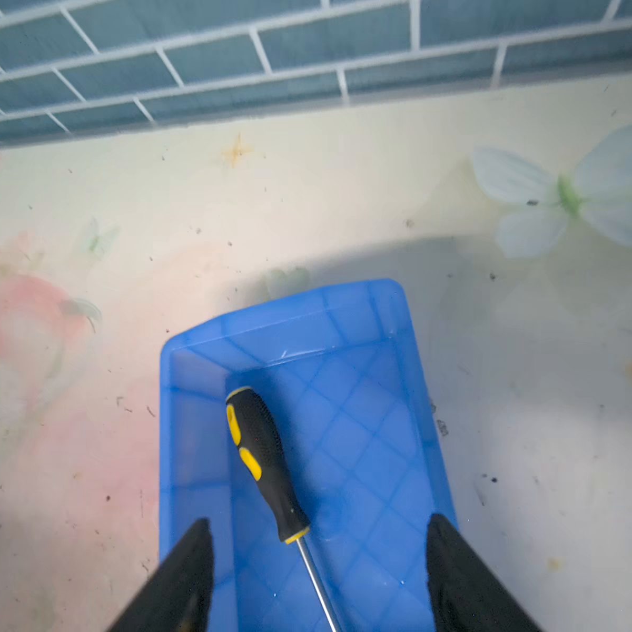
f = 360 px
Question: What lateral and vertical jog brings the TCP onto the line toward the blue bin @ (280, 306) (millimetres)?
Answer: left by 14 / up by 13

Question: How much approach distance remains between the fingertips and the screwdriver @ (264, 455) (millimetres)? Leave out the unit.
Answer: 86

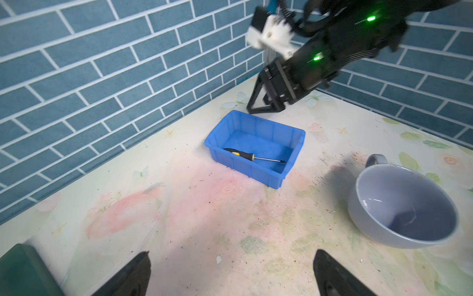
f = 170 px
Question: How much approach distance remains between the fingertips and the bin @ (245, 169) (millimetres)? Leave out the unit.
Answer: 256

